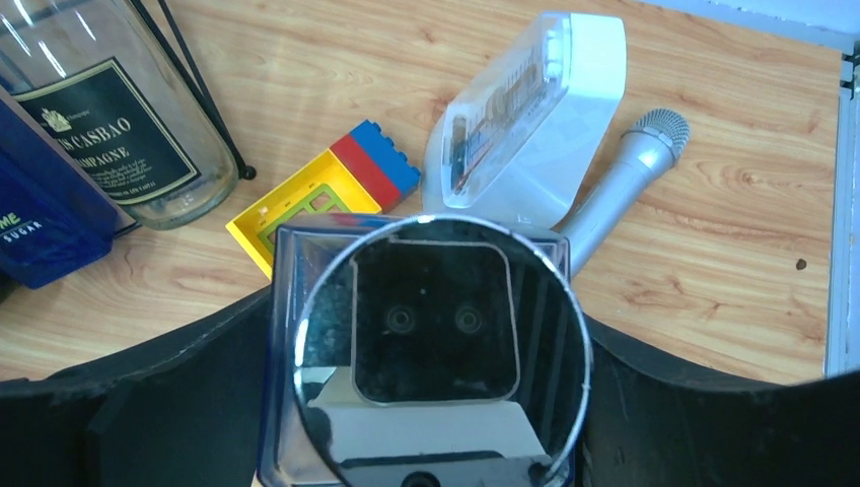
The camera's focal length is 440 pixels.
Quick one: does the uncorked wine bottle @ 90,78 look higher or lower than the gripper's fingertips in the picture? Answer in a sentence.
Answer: In the picture, the uncorked wine bottle @ 90,78 appears higher than the gripper's fingertips.
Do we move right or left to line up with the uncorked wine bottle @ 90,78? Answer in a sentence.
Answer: With respect to the fingers, the uncorked wine bottle @ 90,78 is located on the left.
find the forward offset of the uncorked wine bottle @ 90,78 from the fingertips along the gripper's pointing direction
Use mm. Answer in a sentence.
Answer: The fingertips would draw even with the uncorked wine bottle @ 90,78 after a forward move of 134 mm.
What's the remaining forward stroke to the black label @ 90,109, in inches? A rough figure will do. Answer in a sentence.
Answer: Measured along the approach axis, the fingertips are short of the black label @ 90,109 by 5 in.
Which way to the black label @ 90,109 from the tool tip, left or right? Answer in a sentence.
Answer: Aligning the TCP with the black label @ 90,109 requires a shift to the left.
